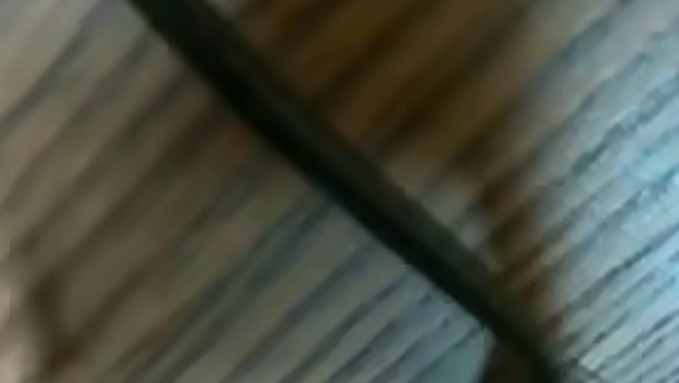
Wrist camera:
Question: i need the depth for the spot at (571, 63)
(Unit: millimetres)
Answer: about 82 mm

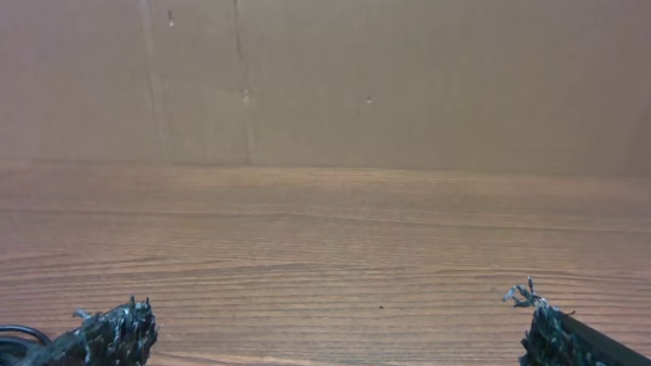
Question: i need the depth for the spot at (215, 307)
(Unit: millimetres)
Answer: about 355 mm

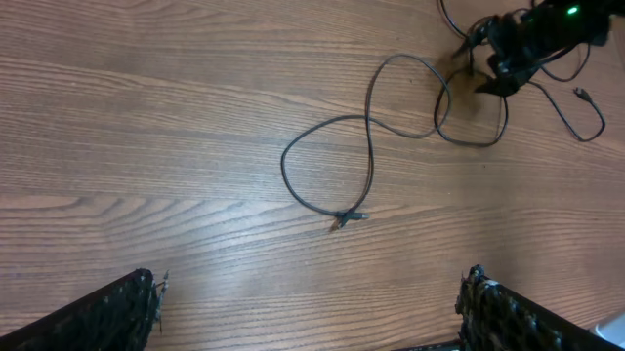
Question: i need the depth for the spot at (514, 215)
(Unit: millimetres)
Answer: about 571 mm

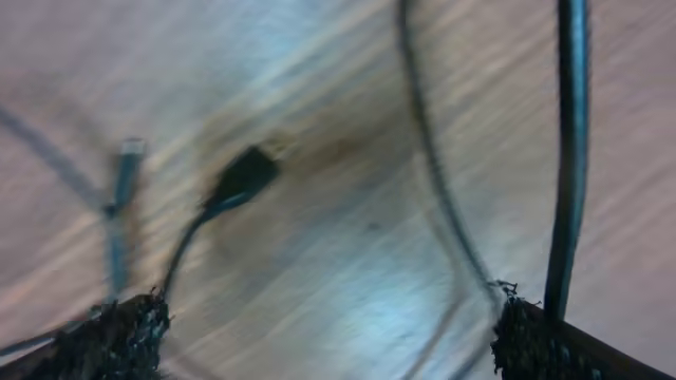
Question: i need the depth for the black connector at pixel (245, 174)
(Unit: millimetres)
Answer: about 171 mm

